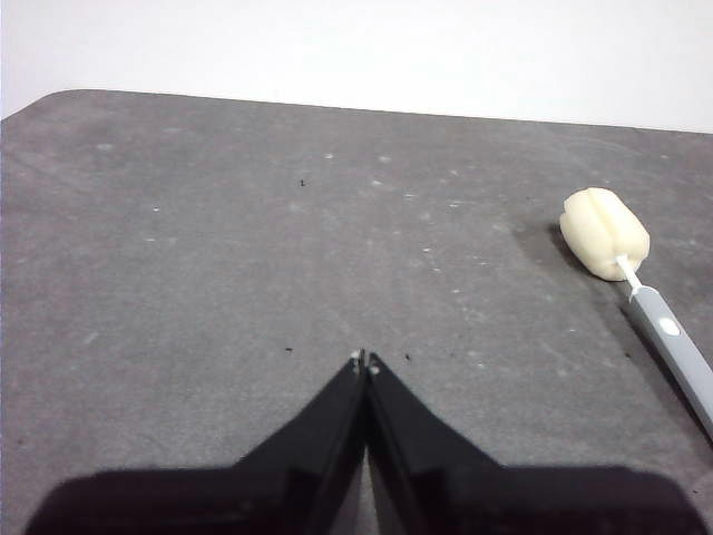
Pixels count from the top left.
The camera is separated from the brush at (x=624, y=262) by 385 mm.
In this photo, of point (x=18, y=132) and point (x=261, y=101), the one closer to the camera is point (x=18, y=132).
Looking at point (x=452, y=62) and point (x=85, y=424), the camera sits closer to point (x=85, y=424).
